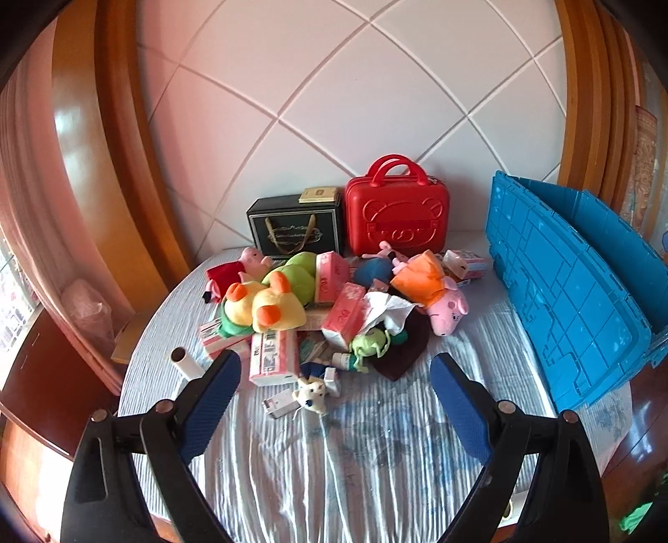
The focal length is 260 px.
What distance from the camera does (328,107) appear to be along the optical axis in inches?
24.55

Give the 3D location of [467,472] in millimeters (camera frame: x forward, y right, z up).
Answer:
(304, 229, -323)

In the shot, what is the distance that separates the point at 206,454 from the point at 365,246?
2.122 ft

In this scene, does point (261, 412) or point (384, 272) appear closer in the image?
point (261, 412)

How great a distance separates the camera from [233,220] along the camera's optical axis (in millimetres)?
859

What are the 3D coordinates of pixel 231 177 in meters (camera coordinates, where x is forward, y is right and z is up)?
(0.754, -0.340, 0.350)

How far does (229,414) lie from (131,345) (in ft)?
2.36

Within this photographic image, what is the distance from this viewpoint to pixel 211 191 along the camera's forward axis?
781 mm

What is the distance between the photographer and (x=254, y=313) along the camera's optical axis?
1.475ft

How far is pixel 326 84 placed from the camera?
575 millimetres

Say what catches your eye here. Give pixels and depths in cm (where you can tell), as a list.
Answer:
- white roll [183,361]: 43.1 cm
- small white toy dog [311,394]: 42.3 cm
- orange dress [438,293]: 51.7 cm
- blue crate [564,293]
- black gift box [295,227]: 73.0 cm
- yellow duck plush [263,307]: 43.1 cm

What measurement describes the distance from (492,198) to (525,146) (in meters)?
0.38

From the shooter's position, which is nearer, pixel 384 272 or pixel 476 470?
pixel 476 470

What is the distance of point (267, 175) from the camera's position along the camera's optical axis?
75.8 cm

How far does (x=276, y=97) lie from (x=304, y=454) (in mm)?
878

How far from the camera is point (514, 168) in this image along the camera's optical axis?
27.50 inches

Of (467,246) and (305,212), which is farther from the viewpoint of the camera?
(467,246)

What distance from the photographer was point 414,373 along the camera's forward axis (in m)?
0.48
